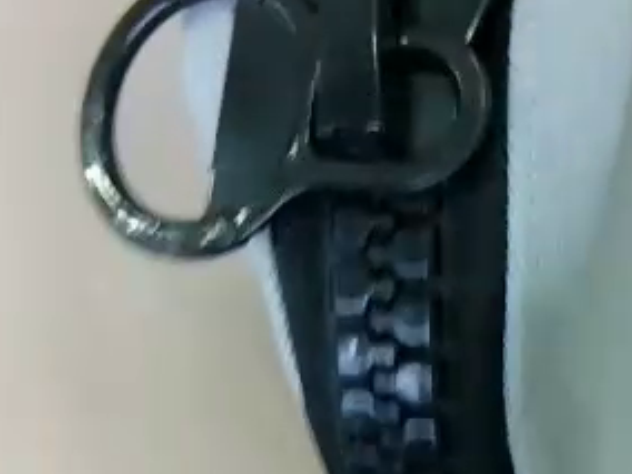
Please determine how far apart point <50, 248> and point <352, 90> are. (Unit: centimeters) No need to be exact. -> 16 centimeters
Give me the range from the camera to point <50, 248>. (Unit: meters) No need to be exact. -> 0.23 meters
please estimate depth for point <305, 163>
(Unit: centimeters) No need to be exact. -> 10 centimeters
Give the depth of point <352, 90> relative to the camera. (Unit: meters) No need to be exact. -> 0.09 meters
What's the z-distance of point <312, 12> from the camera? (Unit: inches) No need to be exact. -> 4 inches
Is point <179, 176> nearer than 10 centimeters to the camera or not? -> No
